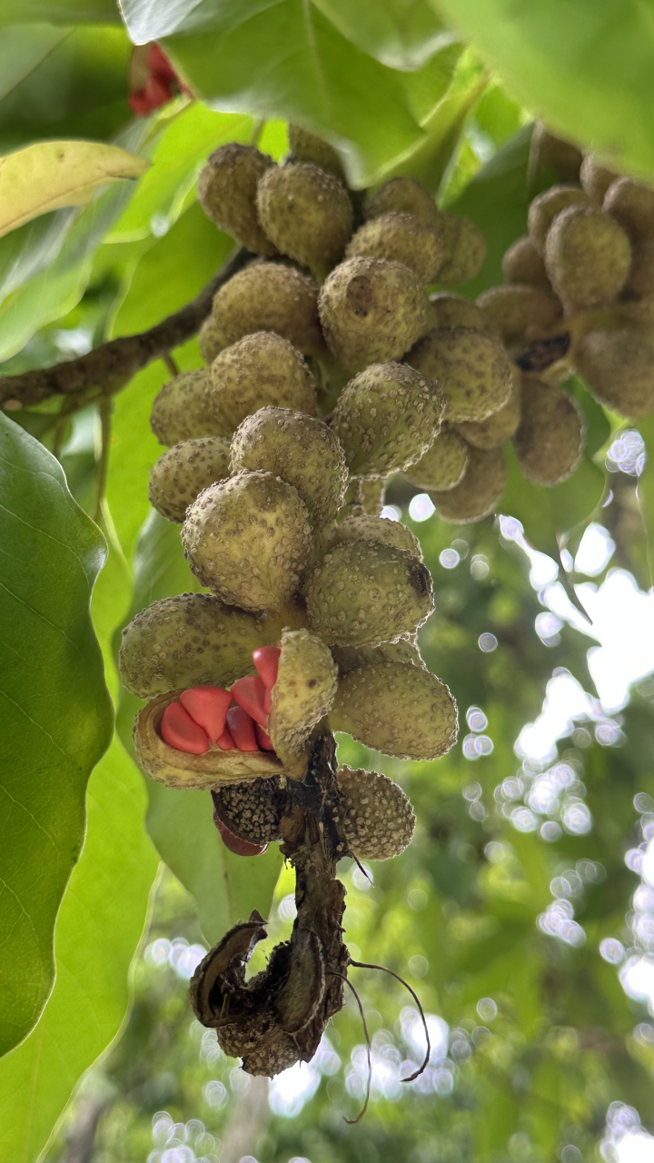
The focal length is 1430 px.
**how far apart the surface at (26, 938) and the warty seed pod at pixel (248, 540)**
Approximately 8 centimetres

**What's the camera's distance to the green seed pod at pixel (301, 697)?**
Approximately 21 centimetres

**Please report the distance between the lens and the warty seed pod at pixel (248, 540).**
Approximately 22 centimetres

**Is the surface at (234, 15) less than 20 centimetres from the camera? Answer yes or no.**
No

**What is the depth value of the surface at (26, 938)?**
Approximately 23 centimetres

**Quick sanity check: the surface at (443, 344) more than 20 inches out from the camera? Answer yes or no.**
No

